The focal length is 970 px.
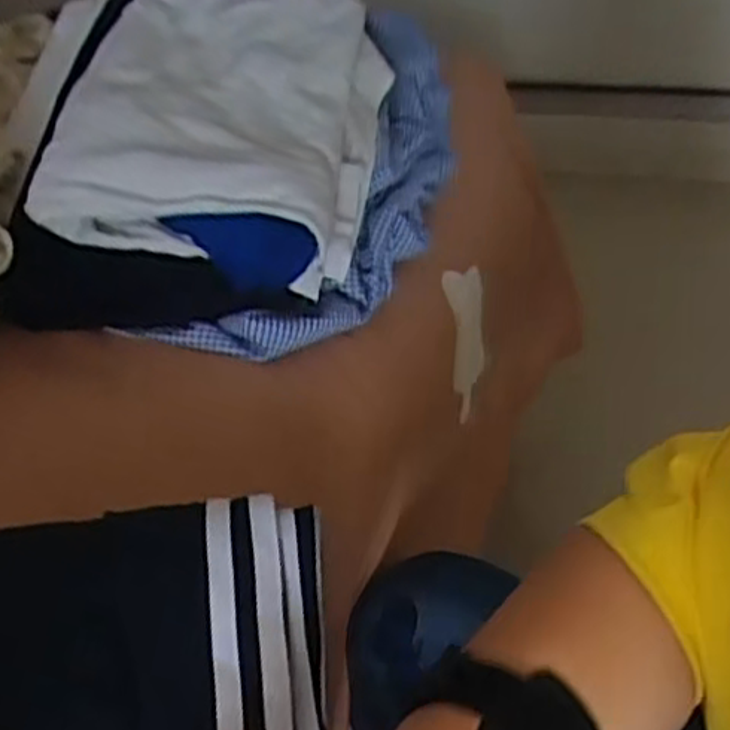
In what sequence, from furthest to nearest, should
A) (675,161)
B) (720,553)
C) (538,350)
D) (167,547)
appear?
(675,161) > (538,350) > (167,547) > (720,553)

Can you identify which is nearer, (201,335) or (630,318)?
(201,335)

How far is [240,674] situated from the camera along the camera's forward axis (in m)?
0.379

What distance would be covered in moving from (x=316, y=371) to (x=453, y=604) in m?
0.155

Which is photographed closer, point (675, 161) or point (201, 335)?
point (201, 335)

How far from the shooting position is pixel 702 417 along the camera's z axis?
1632mm

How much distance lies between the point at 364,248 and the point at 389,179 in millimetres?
50

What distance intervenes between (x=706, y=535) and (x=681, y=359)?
4.292ft

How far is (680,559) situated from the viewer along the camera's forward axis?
1.088 ft

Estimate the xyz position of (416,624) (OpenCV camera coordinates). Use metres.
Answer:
(0.027, 0.138, 0.504)

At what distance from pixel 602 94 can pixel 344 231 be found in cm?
96.9

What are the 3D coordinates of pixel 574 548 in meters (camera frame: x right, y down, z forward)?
(0.080, 0.070, 0.359)

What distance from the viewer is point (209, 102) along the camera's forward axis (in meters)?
0.599

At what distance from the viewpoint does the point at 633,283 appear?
4.864 feet

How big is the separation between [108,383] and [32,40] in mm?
443

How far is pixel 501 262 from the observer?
38.09 inches

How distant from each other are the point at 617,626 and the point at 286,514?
16.2 centimetres

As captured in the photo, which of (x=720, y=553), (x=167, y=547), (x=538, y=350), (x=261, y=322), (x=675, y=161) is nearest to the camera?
(x=720, y=553)

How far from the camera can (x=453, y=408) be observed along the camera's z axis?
686 mm

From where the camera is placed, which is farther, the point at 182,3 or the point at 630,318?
the point at 630,318

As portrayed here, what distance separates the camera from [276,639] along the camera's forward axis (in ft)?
1.295

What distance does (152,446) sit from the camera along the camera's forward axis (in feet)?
1.803

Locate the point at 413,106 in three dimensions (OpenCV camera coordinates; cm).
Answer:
(3.4, -17.7, 68.3)
